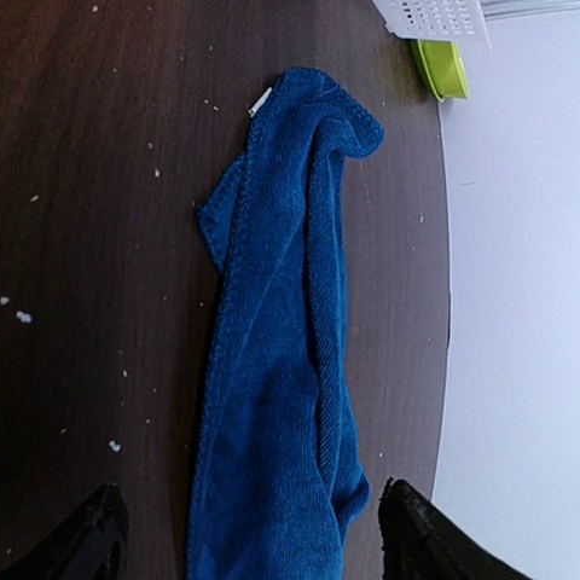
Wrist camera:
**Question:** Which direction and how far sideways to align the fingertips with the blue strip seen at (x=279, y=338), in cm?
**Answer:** Right by 1.1 centimeters.

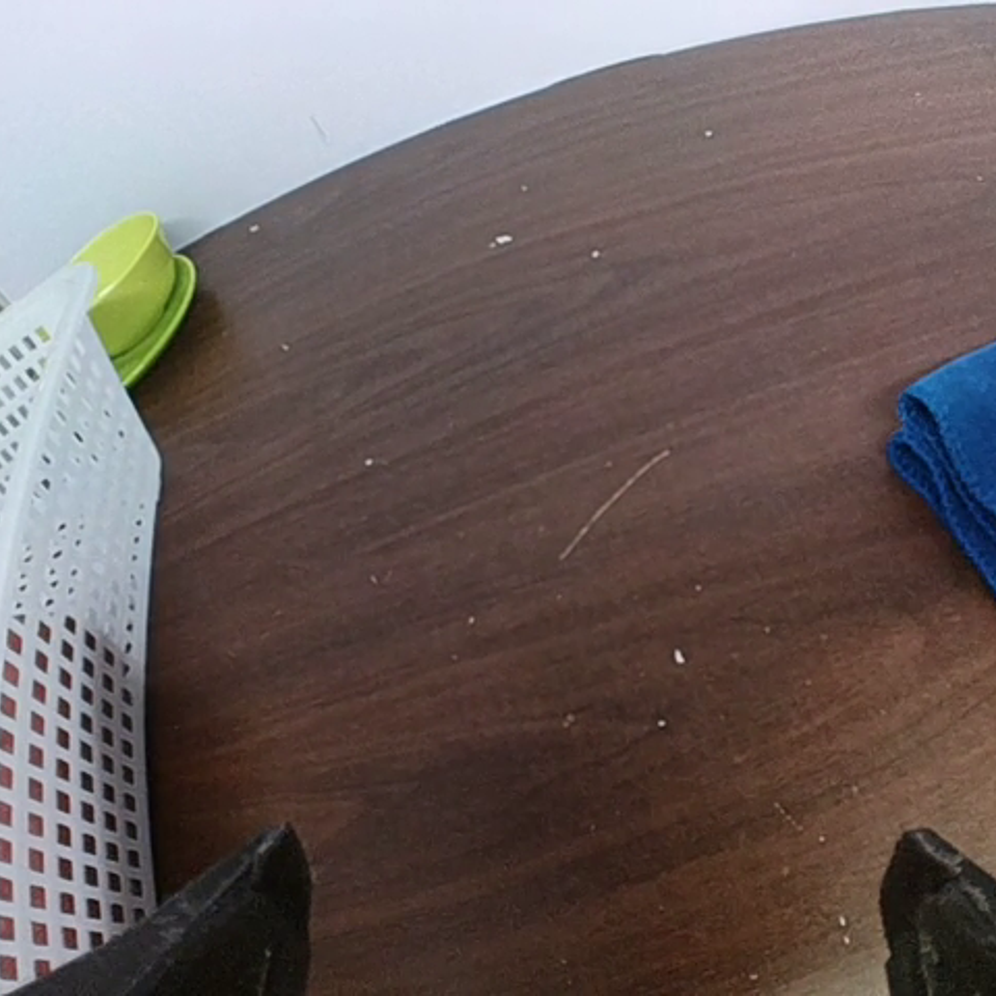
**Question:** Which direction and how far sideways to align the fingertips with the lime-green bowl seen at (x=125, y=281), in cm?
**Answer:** Left by 27.6 centimeters.

